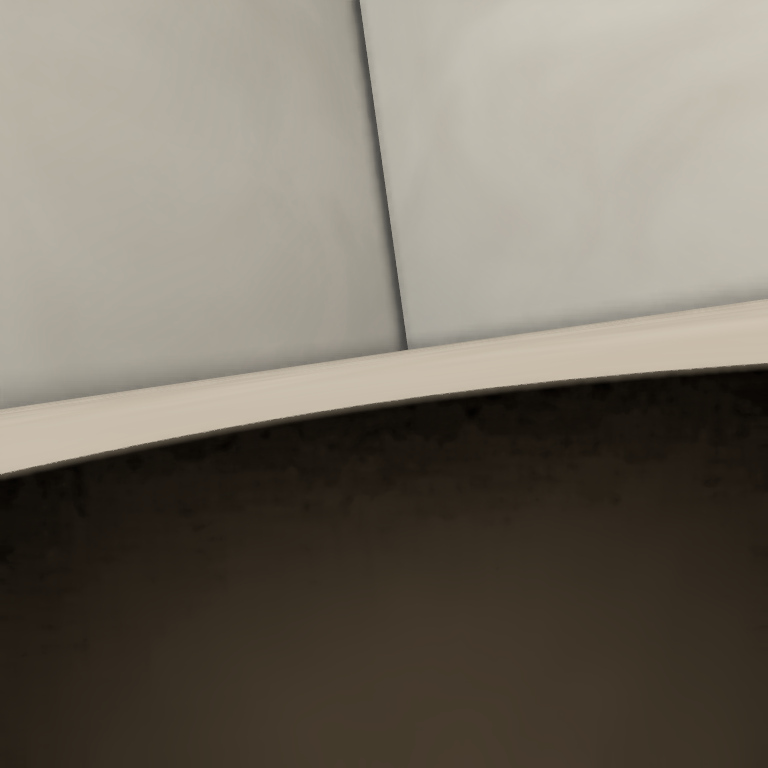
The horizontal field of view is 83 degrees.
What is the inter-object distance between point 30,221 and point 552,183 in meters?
0.79

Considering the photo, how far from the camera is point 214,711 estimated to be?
69 millimetres

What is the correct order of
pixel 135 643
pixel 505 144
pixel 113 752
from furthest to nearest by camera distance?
1. pixel 505 144
2. pixel 135 643
3. pixel 113 752

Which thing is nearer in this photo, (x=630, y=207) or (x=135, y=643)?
(x=135, y=643)

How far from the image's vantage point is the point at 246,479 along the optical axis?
0.21 m

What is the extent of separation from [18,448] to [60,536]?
18.7 cm

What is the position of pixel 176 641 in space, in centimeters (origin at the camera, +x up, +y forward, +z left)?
(-5.3, 8.8, 4.2)

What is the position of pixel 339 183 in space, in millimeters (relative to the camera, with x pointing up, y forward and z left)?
(429, 928, 95)

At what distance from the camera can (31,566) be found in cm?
14.0

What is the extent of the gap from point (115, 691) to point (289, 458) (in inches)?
6.77

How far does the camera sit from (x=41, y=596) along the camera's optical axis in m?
0.12

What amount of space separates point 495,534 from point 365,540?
3.6cm

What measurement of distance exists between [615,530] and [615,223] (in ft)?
2.52

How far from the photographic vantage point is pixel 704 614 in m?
0.07

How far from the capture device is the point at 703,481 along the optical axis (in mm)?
131

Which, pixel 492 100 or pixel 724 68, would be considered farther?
pixel 492 100

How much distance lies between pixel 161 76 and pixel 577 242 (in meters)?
0.72

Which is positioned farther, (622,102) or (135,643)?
(622,102)

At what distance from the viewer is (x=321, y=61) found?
2.983ft

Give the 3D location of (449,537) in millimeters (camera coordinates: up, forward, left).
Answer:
(-42, 118, -18)

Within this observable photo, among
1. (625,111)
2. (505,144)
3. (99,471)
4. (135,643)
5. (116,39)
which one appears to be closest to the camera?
(135,643)

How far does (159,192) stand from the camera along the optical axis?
2.095 feet

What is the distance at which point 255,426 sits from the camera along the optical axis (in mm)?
412
